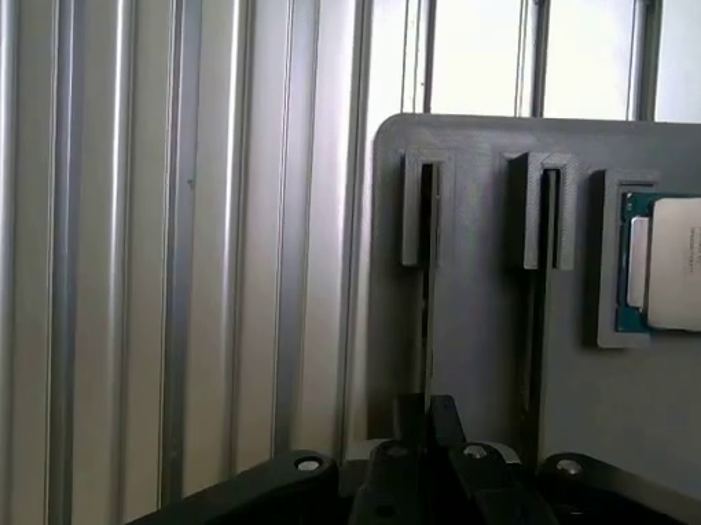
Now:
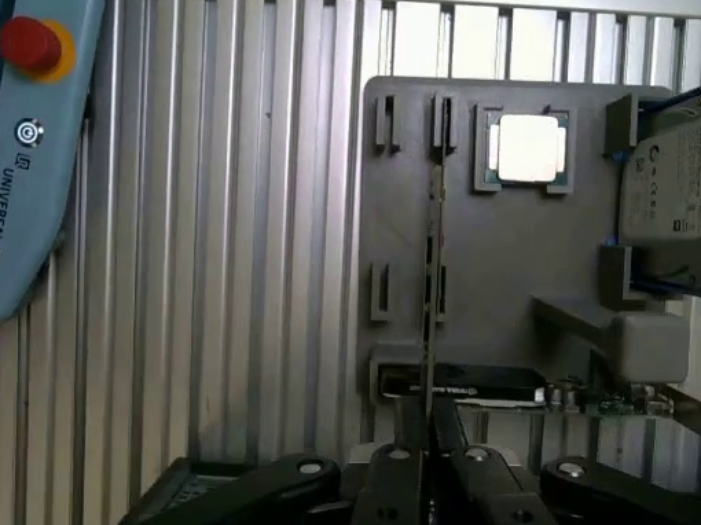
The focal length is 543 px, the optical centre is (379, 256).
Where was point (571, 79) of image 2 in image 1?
out of view
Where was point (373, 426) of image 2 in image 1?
out of view
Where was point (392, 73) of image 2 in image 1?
[429, 101]
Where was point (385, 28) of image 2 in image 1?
[415, 14]
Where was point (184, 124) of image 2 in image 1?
[25, 205]
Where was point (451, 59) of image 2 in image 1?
[544, 80]
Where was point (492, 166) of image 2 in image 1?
[635, 301]
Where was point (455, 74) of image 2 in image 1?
[554, 106]
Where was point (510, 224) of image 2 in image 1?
[658, 403]
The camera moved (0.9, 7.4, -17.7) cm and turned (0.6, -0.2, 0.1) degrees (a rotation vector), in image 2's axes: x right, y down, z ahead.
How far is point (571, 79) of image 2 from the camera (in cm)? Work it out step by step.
Same point in image 1: out of view, so can't triangulate
Estimated depth ≈ 36.6 cm
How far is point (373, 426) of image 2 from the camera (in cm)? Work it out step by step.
Same point in image 1: out of view, so can't triangulate
Estimated depth ≈ 37.5 cm
